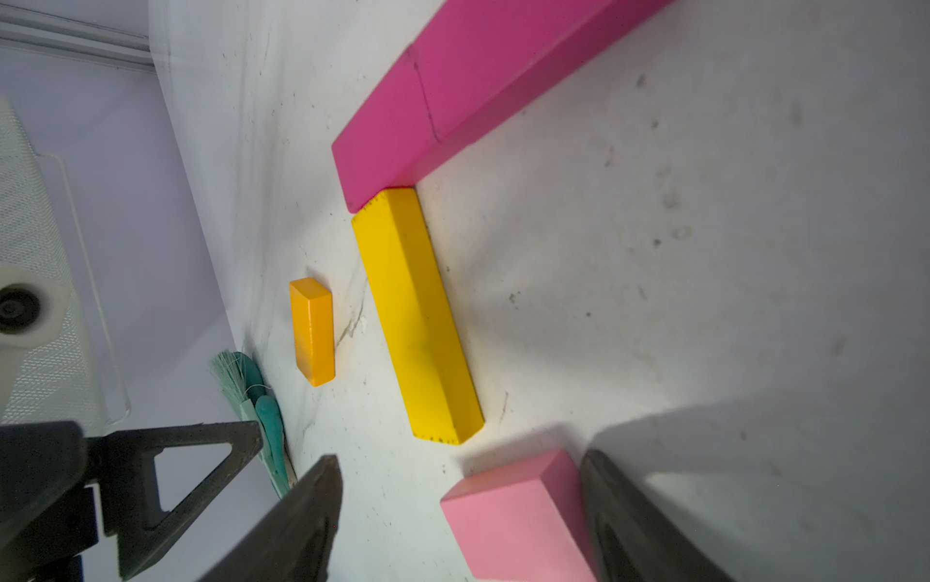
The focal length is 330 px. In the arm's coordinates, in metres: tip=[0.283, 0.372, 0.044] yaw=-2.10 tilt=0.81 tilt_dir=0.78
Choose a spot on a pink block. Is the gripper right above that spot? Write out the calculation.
Pink block: at (515, 512)
Where the gripper would land: (520, 422)
Error right in the image ~ 0.010 m
Error up in the image ~ -0.019 m
Image right, in the arm's axes = (cos(yaw), sin(yaw)) = (cos(-2.10), sin(-2.10)) = (-0.505, -0.863)
Image up, in the arm's axes = (-sin(yaw), cos(yaw)) = (0.863, -0.505)
Move = error right * image right + error up * image up = 0.010 * (-0.505, -0.863) + (-0.019) * (0.863, -0.505) = (-0.021, 0.001) m
Target = tip + move = (0.283, 0.372) + (-0.021, 0.001) = (0.262, 0.373) m
Distance to move = sqrt((-0.021)**2 + 0.001**2) = 0.021 m
Lined up (within 0.02 m)? 0.021 >= 0.02, so no
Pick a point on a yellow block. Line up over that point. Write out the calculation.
Yellow block: at (431, 368)
Where the gripper would land: (520, 422)
Error right in the image ~ -0.030 m
Error up in the image ~ 0.013 m
Image right, in the arm's axes = (cos(yaw), sin(yaw)) = (cos(-2.10), sin(-2.10)) = (-0.505, -0.863)
Image up, in the arm's axes = (-sin(yaw), cos(yaw)) = (0.863, -0.505)
Move = error right * image right + error up * image up = -0.030 * (-0.505, -0.863) + 0.013 * (0.863, -0.505) = (0.026, 0.019) m
Target = tip + move = (0.283, 0.372) + (0.026, 0.019) = (0.309, 0.391) m
Distance to move = sqrt(0.026**2 + 0.019**2) = 0.032 m
Lined up already (within 0.02 m)? 0.032 >= 0.02, so no
